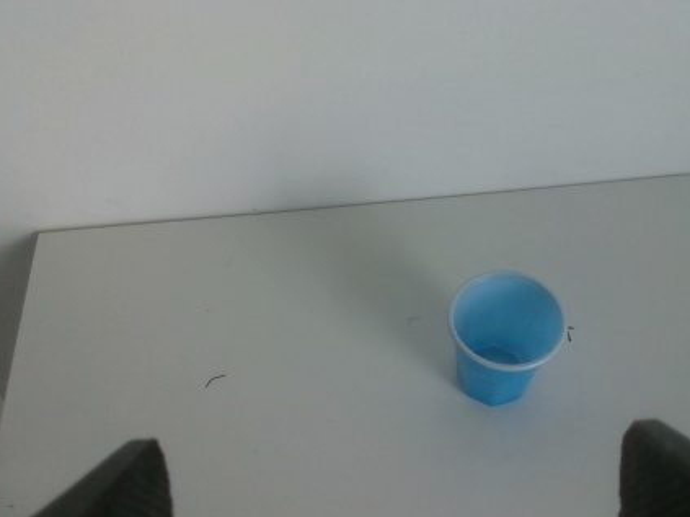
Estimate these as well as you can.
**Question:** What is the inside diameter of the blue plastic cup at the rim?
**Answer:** 6.3 centimeters

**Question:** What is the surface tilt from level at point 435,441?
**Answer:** 0°

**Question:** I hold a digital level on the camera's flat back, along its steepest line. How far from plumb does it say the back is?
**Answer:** 52°

